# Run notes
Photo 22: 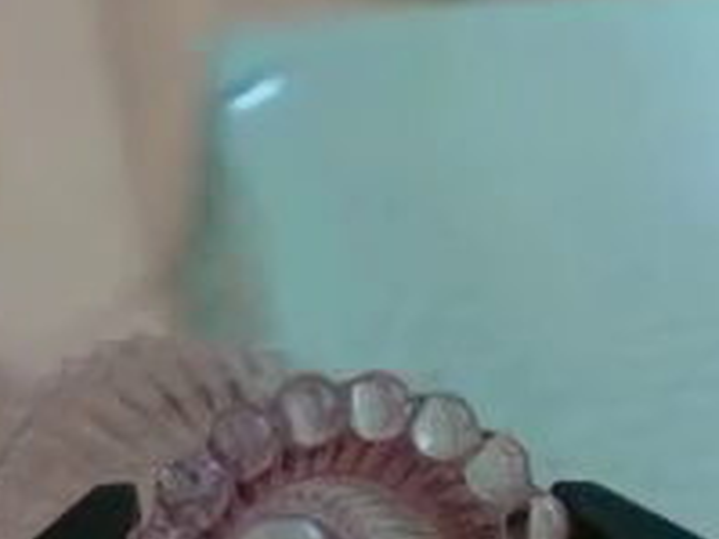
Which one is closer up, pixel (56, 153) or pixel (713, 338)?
Pixel (713, 338) is in front.
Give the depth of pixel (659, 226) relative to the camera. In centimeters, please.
Somewhere near 31.2 cm.
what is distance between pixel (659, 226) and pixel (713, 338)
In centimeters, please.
Around 3.2 cm.
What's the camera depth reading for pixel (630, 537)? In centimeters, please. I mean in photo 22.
I'd say 9.3 cm.
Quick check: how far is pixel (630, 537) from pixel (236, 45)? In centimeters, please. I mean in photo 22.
Looks like 23.4 cm.
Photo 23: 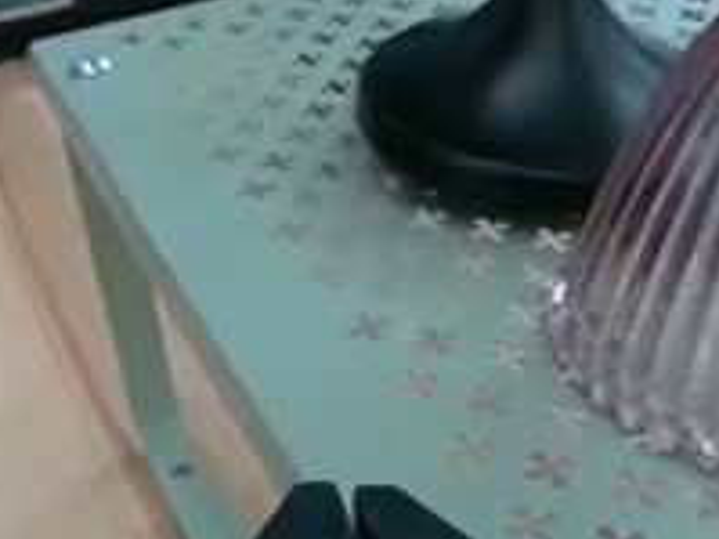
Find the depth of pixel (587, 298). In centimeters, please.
17.5 cm, roughly.
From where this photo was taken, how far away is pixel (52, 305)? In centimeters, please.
The camera is 43.0 cm from pixel (52, 305).
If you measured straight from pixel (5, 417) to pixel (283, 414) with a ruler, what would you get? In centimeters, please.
Around 23.1 cm, point to point.
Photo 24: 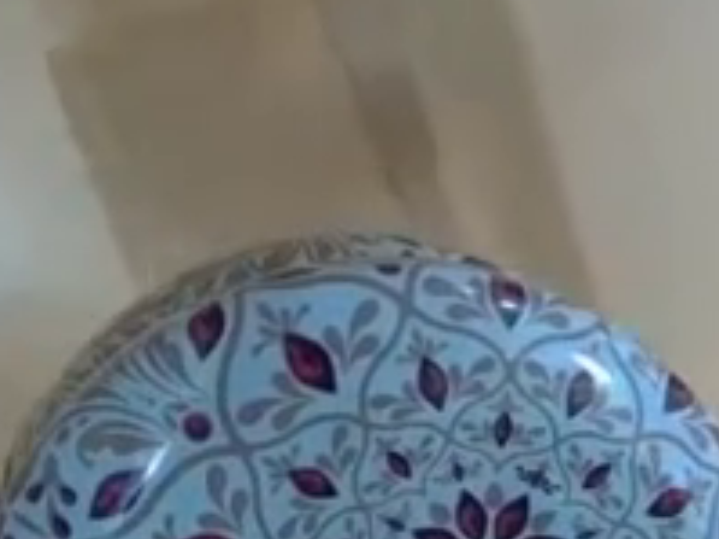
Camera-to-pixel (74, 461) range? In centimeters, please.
It's roughly 8.0 cm from the lens.
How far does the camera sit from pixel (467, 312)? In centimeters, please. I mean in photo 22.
Pixel (467, 312) sits about 28.7 cm away.
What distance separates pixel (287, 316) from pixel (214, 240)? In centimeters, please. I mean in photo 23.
About 2.7 cm.
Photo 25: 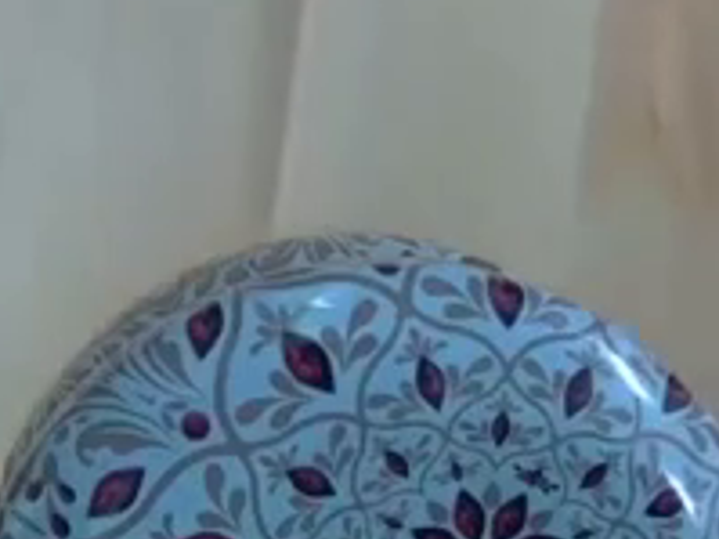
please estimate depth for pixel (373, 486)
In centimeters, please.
That's 8.2 cm.
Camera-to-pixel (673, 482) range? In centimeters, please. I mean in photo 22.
I'd estimate 28.1 cm.
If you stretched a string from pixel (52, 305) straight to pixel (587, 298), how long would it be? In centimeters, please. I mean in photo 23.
Looks like 29.4 cm.
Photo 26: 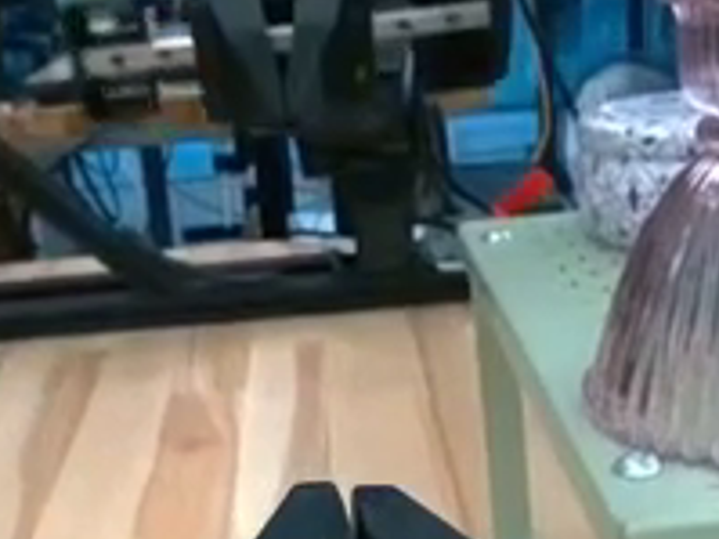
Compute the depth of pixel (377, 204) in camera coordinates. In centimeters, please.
75.4 cm or so.
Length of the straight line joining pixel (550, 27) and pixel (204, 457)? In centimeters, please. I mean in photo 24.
It's about 9.6 cm.
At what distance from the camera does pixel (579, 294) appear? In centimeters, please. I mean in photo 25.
Roughly 17.6 cm from the viewpoint.
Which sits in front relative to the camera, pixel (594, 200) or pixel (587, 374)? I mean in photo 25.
Should be pixel (587, 374).
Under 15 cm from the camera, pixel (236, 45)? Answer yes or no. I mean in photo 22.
no
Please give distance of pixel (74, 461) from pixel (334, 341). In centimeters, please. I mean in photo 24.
Just about 2.0 cm.
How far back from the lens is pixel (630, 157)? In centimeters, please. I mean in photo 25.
17.9 cm.
